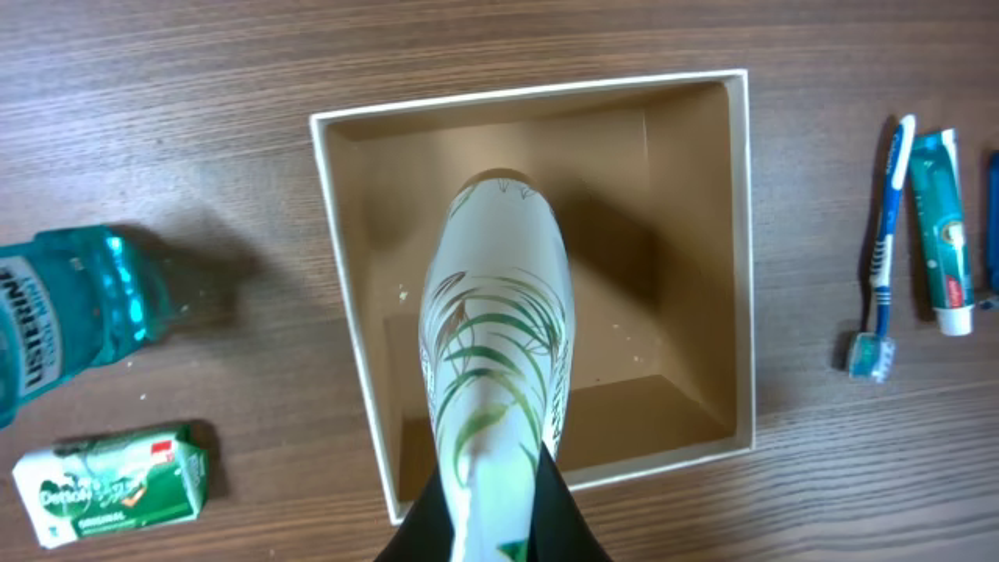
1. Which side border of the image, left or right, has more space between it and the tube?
left
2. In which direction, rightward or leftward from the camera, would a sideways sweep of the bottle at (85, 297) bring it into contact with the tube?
rightward
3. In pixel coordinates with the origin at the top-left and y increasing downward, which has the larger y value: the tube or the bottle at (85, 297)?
the bottle
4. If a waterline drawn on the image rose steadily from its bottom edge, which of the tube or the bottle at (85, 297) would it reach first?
the bottle
